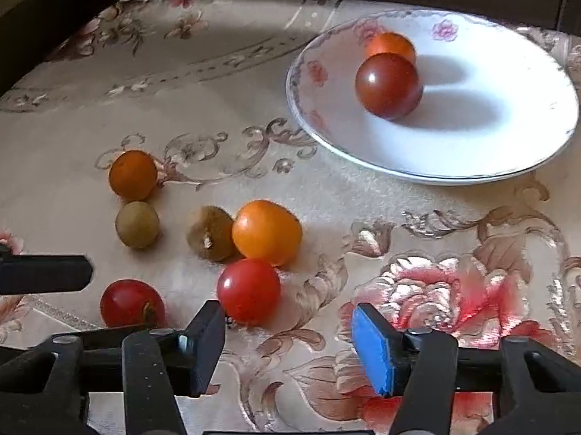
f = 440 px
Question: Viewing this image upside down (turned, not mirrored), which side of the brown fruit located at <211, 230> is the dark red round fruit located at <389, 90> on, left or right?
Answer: left

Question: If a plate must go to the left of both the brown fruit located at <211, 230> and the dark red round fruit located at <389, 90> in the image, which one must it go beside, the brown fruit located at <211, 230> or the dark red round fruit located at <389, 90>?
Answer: the brown fruit

